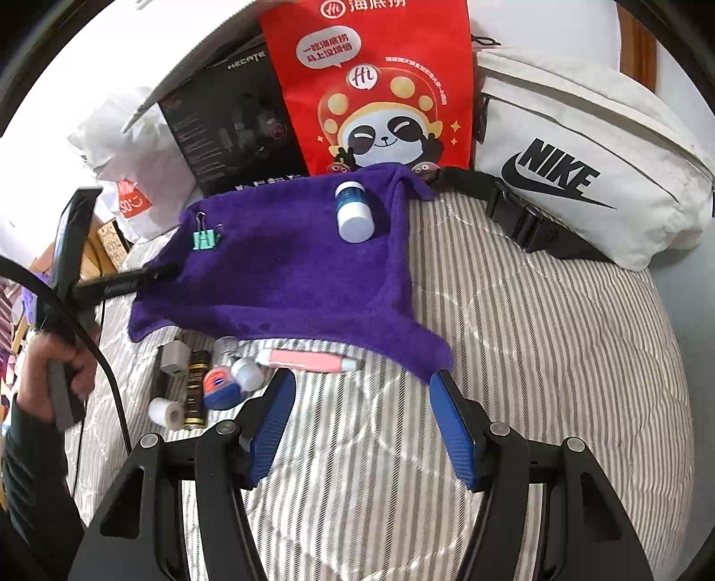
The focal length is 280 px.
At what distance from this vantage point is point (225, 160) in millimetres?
352

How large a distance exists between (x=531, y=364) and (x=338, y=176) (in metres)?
0.297

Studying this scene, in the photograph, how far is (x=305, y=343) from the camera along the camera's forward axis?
0.778 ft

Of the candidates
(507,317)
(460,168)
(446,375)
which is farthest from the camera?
(460,168)

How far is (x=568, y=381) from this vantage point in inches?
6.79

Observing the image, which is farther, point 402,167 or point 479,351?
point 402,167

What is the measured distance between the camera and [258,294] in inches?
10.79

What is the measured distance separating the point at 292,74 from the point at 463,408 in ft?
1.190

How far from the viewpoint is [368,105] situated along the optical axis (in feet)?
0.865

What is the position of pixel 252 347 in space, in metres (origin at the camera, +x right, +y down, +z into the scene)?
(-0.105, 0.041, 0.243)

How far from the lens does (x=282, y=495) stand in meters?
0.164

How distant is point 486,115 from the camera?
249 millimetres

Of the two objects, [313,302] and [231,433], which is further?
[313,302]

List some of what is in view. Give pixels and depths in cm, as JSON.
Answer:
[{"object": "blue-and-white bottle", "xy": [352, 211], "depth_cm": 26.8}, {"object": "grey adapter", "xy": [174, 358], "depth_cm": 22.4}, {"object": "purple towel", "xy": [285, 276], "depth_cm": 28.1}, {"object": "striped bedspread", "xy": [536, 358], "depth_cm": 19.0}, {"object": "pink tube", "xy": [308, 360], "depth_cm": 21.5}, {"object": "black-and-gold tube", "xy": [195, 389], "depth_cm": 21.6}]

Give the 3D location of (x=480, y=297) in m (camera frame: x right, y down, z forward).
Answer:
(0.106, -0.005, 0.232)

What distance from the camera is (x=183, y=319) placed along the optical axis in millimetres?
252

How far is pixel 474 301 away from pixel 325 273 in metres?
0.146

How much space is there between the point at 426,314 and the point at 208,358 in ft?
0.700
